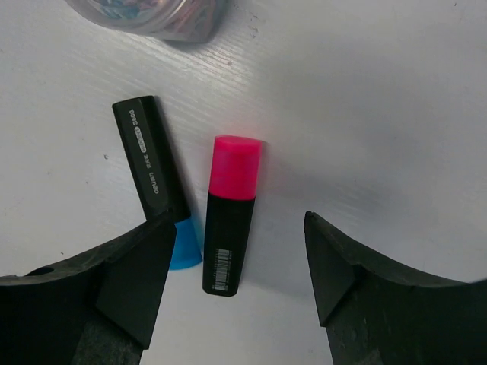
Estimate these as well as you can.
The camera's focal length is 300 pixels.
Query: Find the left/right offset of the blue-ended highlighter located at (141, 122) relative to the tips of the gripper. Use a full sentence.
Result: The TCP must translate sideways to align with the blue-ended highlighter located at (141, 122), by 2.1 inches to the left.
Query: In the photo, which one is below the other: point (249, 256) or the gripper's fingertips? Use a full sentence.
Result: Point (249, 256) appears below the gripper's fingertips in the photo.
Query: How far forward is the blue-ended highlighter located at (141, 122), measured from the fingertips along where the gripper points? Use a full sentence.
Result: The gripper's remaining advance to be level with the blue-ended highlighter located at (141, 122) is 1.7 inches.
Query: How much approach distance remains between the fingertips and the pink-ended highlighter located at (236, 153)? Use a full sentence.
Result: The gripper's remaining advance to be level with the pink-ended highlighter located at (236, 153) is 1.2 inches.
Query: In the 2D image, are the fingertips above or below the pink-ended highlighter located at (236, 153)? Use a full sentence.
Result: The fingertips appear below the pink-ended highlighter located at (236, 153) in the 2D image.
